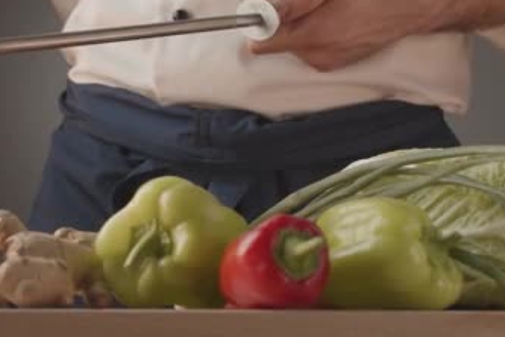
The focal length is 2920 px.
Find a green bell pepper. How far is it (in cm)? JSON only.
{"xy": [167, 246], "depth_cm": 190.9}
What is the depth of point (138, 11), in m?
2.565
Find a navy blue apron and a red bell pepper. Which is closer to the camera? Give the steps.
Navy blue apron: pixel (208, 151), depth ≈ 246.7 cm
Red bell pepper: pixel (276, 264), depth ≈ 182.1 cm
Depths: 182.1 < 246.7
Closer: red bell pepper
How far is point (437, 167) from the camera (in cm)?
200.7
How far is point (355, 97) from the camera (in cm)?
251.3
